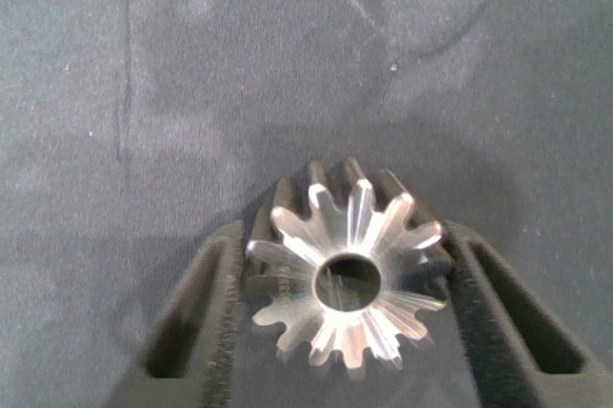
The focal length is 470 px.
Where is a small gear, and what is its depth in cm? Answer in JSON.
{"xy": [345, 258], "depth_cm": 10.7}
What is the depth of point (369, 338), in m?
0.111
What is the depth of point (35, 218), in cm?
13.7
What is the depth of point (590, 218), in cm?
13.7
